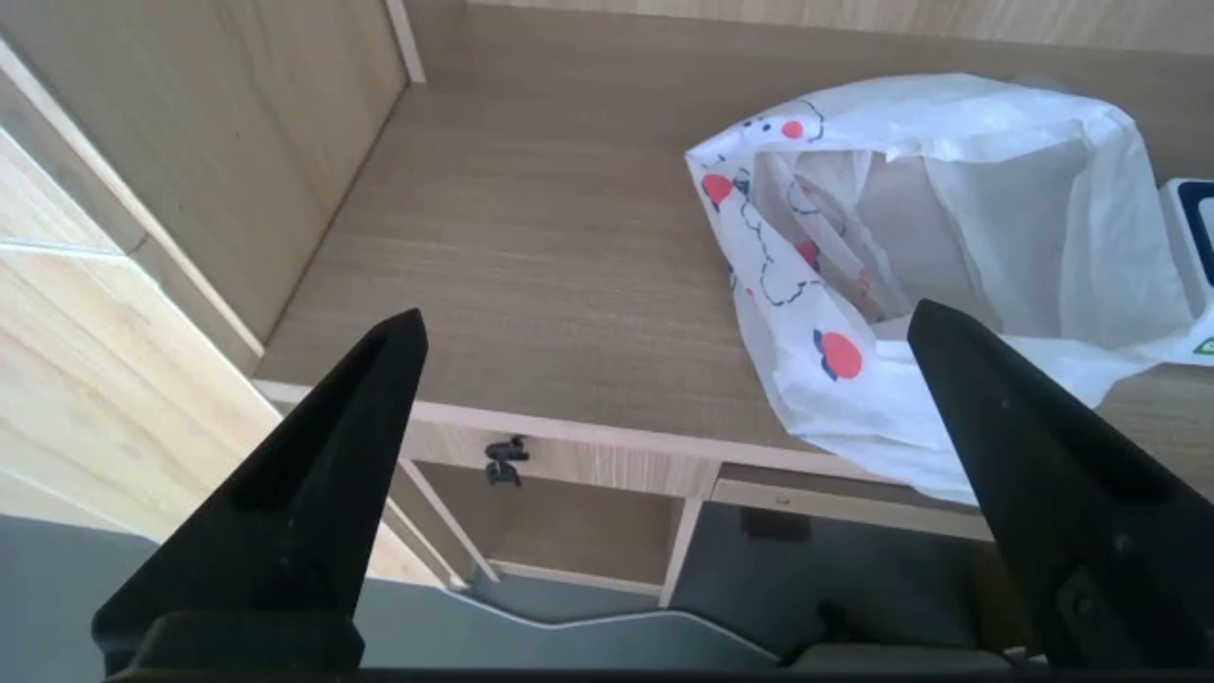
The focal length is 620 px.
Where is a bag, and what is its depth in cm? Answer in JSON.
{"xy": [949, 247], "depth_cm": 46.6}
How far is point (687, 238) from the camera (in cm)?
47.8
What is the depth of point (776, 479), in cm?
47.3
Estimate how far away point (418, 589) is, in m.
1.022
